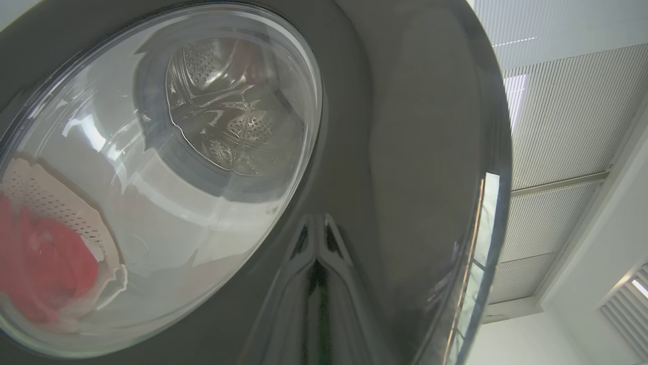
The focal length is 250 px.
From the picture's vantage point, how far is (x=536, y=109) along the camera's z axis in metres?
1.473

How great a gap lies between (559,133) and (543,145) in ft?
0.360

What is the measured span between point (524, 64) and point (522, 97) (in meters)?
0.193

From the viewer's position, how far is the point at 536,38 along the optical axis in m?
1.222

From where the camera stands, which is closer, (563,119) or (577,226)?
(563,119)

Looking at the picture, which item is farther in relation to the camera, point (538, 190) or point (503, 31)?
point (538, 190)

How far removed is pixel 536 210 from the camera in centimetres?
202.0

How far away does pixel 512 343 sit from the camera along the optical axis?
258.6cm

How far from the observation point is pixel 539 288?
277.4 cm

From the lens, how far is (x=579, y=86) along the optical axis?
1387 mm

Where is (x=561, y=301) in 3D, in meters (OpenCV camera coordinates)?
(2.499, 1.111, 2.514)

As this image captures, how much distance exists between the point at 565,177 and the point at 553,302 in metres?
1.683

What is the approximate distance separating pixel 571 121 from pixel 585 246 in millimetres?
1330

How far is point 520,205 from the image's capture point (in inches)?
77.67

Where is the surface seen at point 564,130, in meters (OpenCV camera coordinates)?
(1.570, -0.437, 1.565)

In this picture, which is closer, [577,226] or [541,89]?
[541,89]

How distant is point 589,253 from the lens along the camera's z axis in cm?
209.6

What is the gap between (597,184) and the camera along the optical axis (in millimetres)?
1866

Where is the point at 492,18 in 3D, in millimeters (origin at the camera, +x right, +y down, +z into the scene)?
(820, -877, 1164)

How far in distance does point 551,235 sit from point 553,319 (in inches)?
46.65

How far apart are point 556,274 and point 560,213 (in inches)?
35.63
